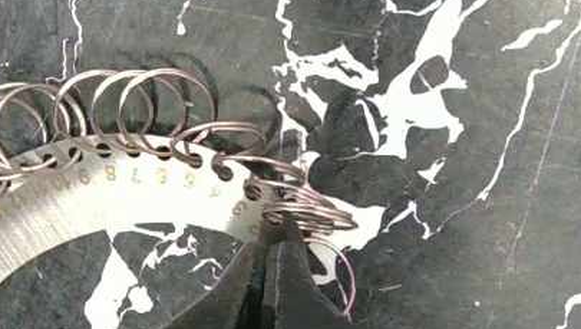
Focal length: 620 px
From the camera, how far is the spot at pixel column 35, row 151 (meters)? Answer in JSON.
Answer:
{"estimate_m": 0.163}
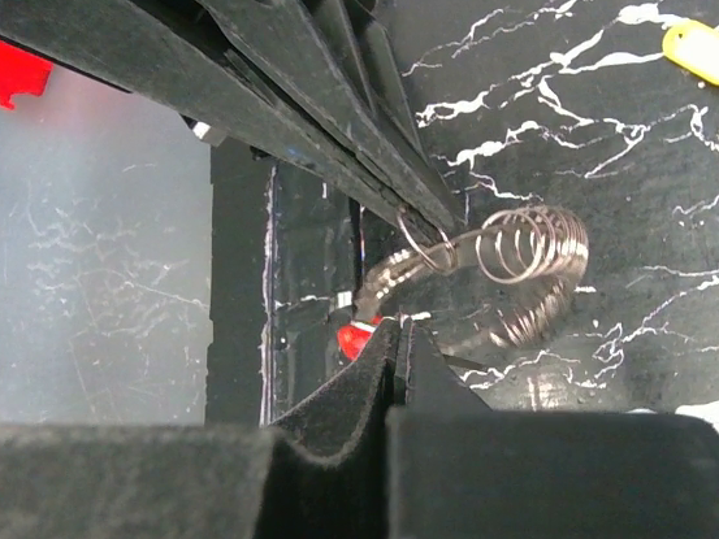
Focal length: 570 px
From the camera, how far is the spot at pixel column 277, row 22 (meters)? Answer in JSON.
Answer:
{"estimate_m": 0.131}
